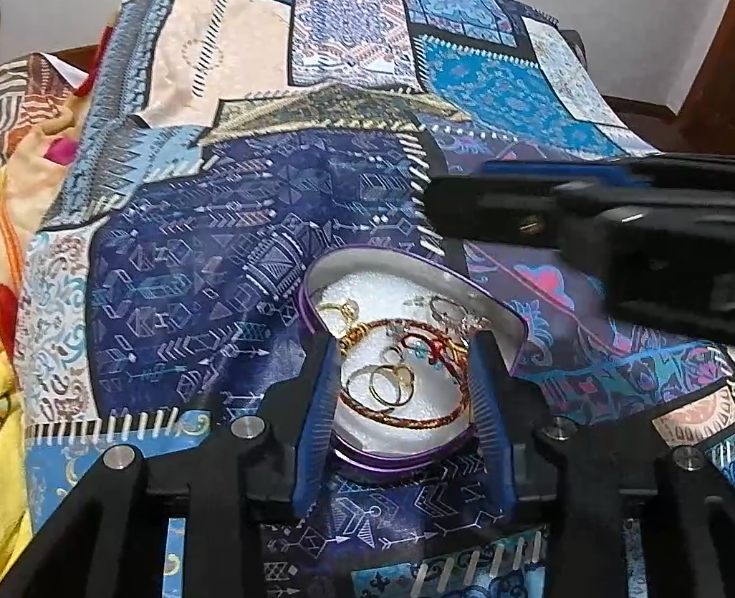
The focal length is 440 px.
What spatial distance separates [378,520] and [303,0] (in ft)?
2.08

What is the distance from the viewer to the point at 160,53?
382 millimetres

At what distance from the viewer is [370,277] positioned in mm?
205

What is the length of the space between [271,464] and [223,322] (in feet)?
0.40

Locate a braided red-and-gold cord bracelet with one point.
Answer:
[404,421]

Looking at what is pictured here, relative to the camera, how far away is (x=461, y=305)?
0.20 m

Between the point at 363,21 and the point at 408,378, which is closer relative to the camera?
the point at 408,378

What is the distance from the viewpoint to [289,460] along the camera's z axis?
81 mm

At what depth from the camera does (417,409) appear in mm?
168

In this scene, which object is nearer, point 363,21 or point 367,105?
point 367,105

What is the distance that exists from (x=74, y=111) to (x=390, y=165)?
473 millimetres

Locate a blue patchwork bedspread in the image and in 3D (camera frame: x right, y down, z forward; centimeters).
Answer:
(232, 231), at (-7.0, -3.3, 22.0)

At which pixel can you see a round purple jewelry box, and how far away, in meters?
(375, 464), 0.148 meters

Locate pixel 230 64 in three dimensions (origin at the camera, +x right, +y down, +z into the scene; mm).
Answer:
(-165, -262, 438)

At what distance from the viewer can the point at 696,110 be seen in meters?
1.54

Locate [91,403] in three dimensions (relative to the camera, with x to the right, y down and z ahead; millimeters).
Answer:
(-142, 59, 191)

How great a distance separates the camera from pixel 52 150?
1.233ft

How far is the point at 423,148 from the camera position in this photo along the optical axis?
10.74 inches

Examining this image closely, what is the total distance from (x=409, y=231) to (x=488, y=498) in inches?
5.83

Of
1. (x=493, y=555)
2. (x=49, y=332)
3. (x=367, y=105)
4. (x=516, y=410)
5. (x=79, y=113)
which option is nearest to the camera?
(x=516, y=410)
